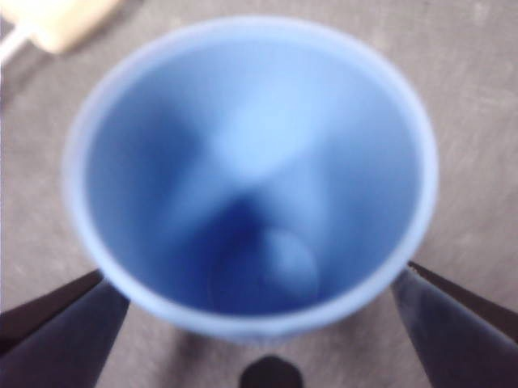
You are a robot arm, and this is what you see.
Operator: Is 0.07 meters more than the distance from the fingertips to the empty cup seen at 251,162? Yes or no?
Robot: Yes
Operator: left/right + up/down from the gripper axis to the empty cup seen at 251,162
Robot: Left: 0.005 meters; up: 0.033 meters
